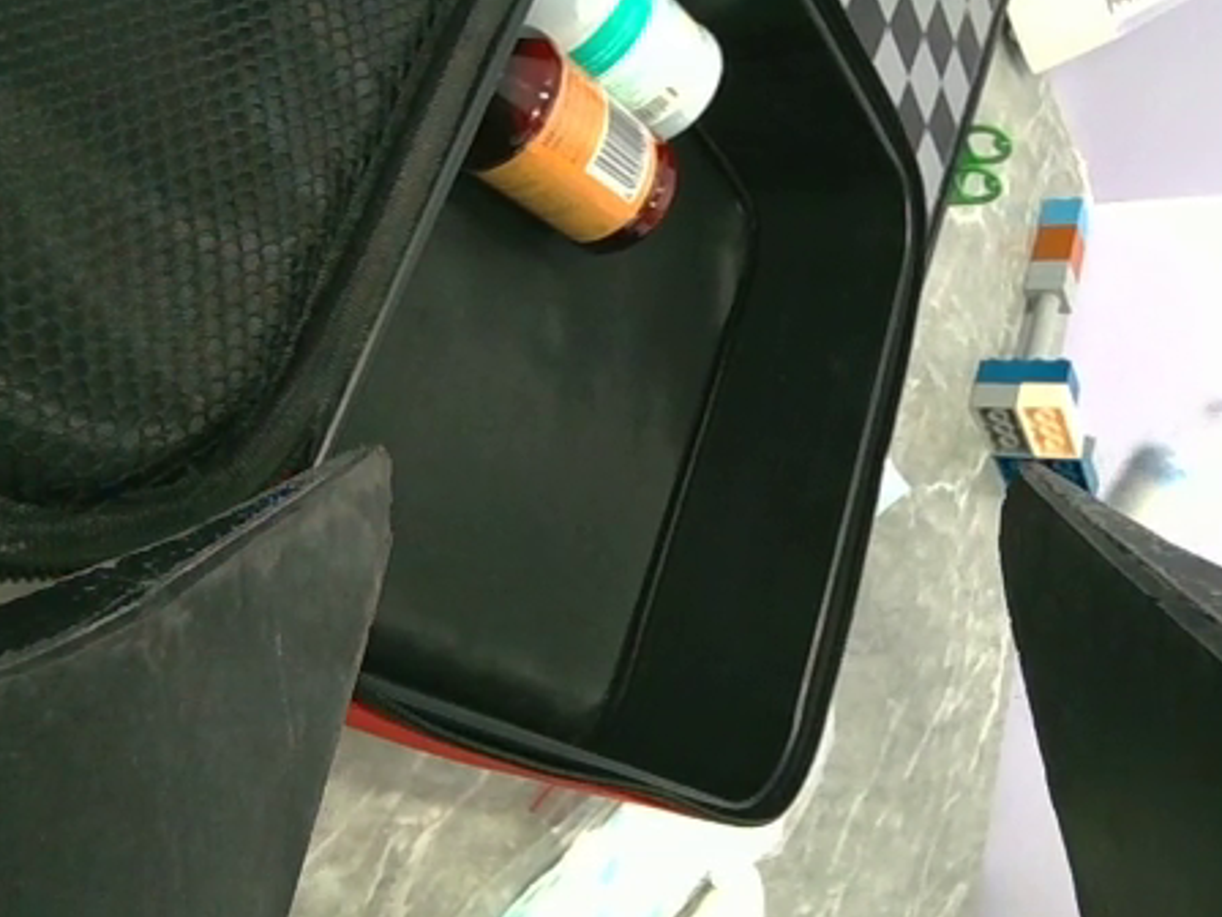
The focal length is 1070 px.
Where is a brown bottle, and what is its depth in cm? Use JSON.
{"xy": [555, 146], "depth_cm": 29.7}
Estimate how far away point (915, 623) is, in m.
0.657
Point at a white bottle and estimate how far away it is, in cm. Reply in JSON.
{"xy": [609, 15], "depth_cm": 31.6}
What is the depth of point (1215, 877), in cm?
8.2
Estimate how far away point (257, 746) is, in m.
0.109
